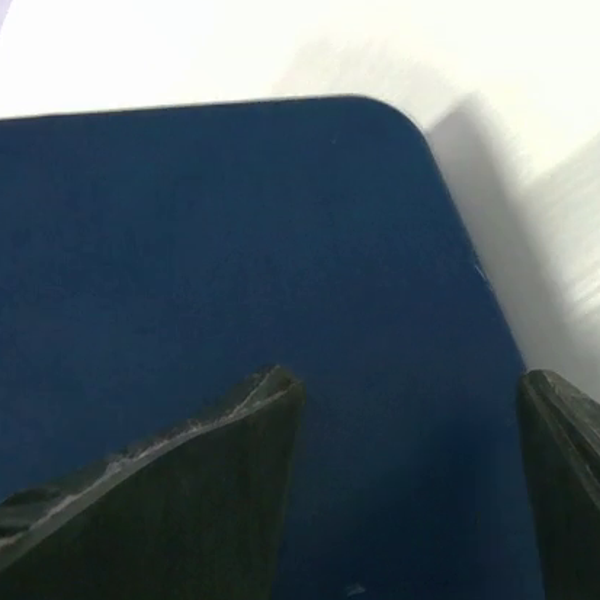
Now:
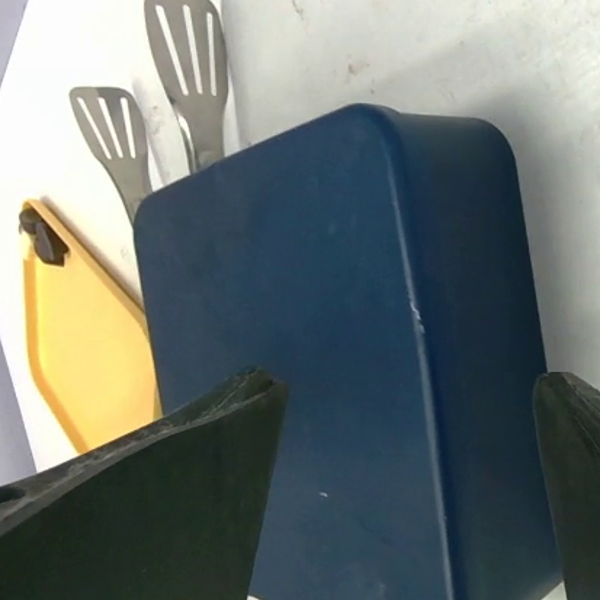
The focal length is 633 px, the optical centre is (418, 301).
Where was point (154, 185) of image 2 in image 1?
hidden
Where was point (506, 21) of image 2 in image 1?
hidden
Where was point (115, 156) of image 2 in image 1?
hidden
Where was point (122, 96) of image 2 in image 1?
hidden
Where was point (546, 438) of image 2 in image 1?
on the gripper
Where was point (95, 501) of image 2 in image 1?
on the gripper
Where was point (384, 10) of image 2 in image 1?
hidden
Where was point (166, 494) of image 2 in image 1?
on the gripper
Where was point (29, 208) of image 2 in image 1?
out of view
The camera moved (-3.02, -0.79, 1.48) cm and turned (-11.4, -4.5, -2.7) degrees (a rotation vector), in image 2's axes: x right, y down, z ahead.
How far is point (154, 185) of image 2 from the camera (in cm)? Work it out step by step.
In image 1: hidden, so can't triangulate
Depth by eye ≈ 43.1 cm
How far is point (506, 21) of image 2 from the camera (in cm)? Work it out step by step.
In image 1: hidden, so can't triangulate
Depth by eye ≈ 21.8 cm
